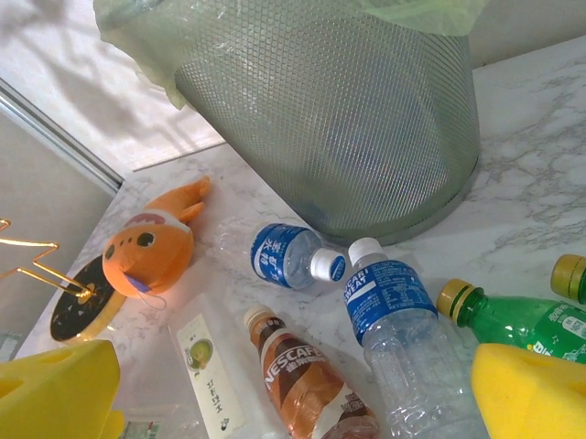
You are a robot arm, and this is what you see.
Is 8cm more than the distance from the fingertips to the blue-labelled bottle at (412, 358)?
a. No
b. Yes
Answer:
a.
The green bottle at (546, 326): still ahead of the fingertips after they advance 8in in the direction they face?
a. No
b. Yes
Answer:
a.
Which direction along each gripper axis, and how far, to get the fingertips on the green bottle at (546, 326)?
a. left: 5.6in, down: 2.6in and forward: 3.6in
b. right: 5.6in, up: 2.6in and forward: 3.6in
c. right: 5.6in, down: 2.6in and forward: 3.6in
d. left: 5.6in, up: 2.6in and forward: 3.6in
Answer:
c.
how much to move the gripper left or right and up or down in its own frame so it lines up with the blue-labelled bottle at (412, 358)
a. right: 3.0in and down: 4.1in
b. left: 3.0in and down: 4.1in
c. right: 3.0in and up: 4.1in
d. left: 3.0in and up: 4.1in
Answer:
a.
